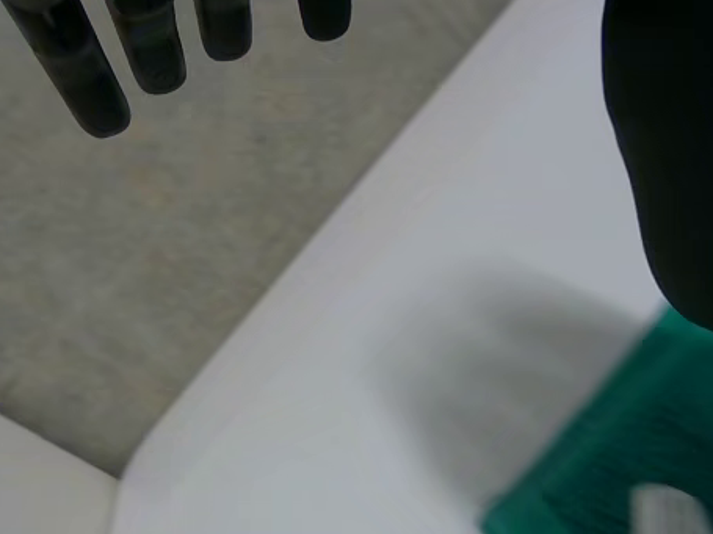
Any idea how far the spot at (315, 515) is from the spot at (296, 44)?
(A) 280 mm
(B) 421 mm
B
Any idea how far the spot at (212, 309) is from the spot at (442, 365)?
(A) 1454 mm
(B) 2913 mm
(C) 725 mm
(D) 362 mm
D
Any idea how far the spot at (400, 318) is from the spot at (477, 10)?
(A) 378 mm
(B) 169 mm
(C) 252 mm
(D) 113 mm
A
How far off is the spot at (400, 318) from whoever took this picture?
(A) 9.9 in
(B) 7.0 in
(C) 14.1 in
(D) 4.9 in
C
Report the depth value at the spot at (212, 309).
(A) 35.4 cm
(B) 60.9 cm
B
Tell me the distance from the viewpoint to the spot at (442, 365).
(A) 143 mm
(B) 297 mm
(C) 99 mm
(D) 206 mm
B
